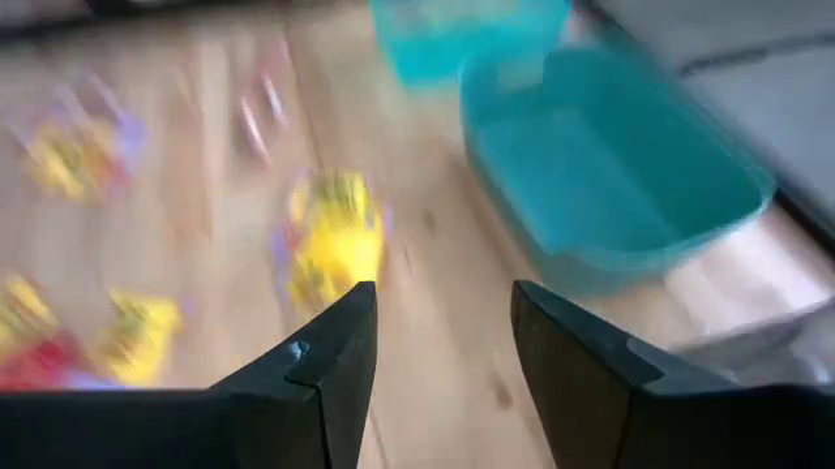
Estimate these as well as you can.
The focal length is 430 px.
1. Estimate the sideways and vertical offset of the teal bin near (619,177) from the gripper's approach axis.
Right by 162 mm, down by 26 mm.
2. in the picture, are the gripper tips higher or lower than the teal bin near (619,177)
Lower.
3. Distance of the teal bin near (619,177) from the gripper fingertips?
303 mm.
